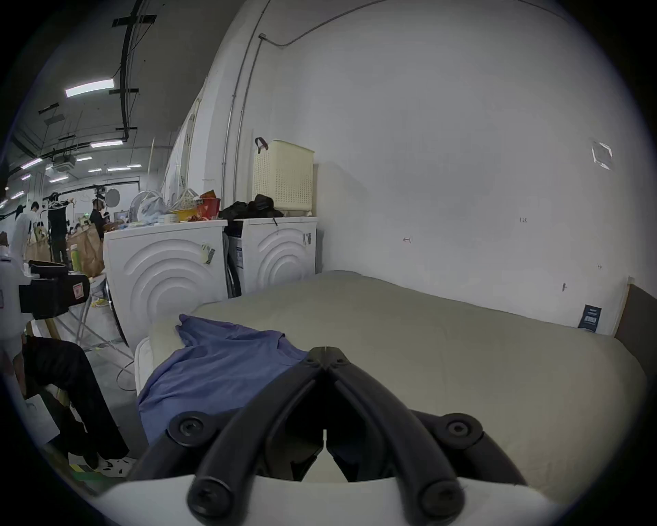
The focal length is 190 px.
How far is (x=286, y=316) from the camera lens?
0.67 meters

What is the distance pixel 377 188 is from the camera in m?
1.12

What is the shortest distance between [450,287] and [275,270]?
987mm

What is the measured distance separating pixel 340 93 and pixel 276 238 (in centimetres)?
123.8

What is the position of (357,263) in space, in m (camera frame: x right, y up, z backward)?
(0.194, 0.000, -1.298)

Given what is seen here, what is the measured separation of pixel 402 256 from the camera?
1090mm

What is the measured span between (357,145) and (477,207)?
846mm

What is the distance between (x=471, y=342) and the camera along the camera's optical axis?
19.68 inches

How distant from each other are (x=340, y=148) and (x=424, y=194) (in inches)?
27.26

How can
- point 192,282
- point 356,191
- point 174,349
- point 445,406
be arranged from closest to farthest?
point 445,406 → point 174,349 → point 192,282 → point 356,191

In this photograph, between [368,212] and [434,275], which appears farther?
[368,212]

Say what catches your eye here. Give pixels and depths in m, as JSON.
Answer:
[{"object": "blue short-sleeved shirt", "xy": [216, 360], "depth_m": 0.409}]

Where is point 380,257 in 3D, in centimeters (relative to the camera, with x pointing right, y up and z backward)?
(32.5, 3.6, -118.4)

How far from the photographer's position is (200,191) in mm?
1448

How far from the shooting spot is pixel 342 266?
1382mm

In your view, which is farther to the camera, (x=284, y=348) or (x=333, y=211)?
(x=333, y=211)

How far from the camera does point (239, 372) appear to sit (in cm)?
38.8

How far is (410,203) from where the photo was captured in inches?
39.80
